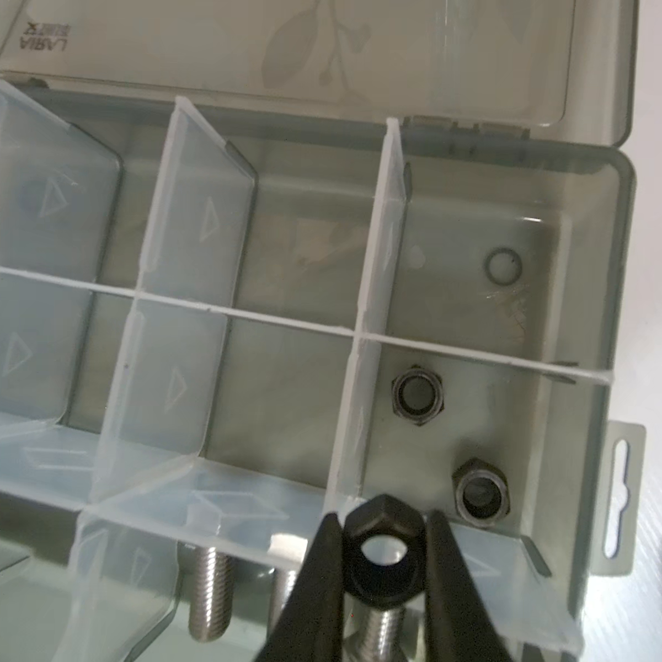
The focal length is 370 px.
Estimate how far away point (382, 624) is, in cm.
11.0
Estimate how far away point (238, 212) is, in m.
0.164
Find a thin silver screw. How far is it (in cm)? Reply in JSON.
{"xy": [212, 564], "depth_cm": 14.4}
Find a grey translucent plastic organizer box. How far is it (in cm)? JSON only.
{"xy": [149, 291], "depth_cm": 12.0}
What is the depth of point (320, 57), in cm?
17.5
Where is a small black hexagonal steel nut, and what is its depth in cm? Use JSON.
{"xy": [480, 484], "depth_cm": 14.6}
